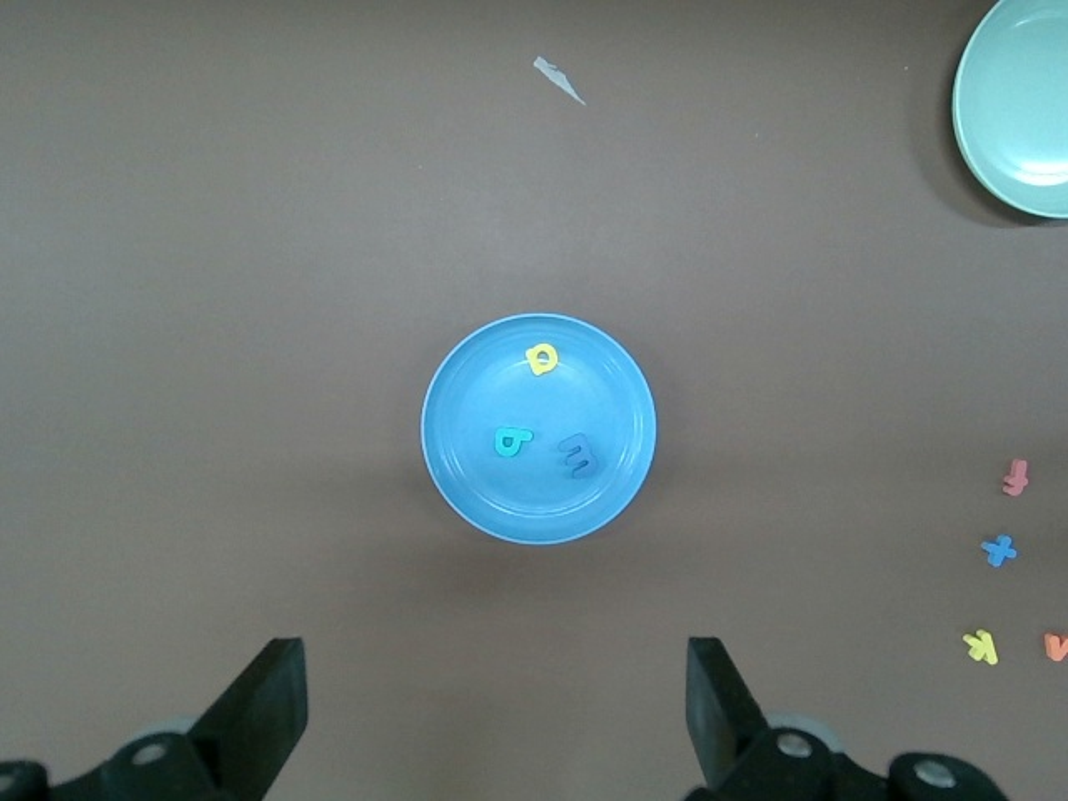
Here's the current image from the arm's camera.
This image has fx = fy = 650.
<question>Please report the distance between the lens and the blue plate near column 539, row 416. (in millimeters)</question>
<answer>About 564 millimeters.</answer>
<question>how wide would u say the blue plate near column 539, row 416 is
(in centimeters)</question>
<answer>About 19.6 centimeters.</answer>
